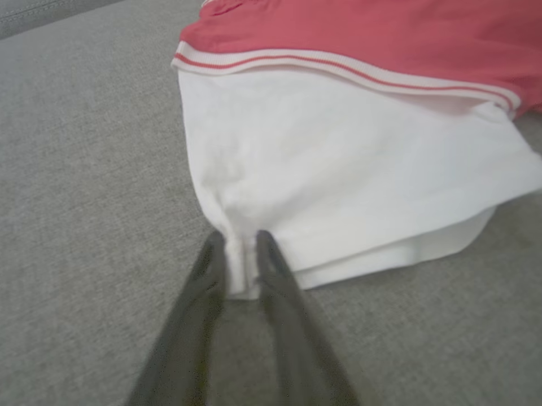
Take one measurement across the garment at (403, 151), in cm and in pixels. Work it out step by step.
Real span ~ 12.3 cm
Edges: (195, 187), (517, 132)
Span in the image = sqrt((517 - 195)**2 + (187 - 132)**2) = 327 px
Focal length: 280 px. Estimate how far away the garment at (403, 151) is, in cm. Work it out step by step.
Distance = focal length * real span / span in the image = 280 * 12.3 / 327 = 10.5 cm
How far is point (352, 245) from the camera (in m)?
0.094
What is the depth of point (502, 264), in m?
0.094
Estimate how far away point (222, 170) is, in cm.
11.1
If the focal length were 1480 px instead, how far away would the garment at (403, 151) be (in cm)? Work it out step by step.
Distance = focal length * real span / span in the image = 1480 * 12.3 / 327 = 55.7 cm
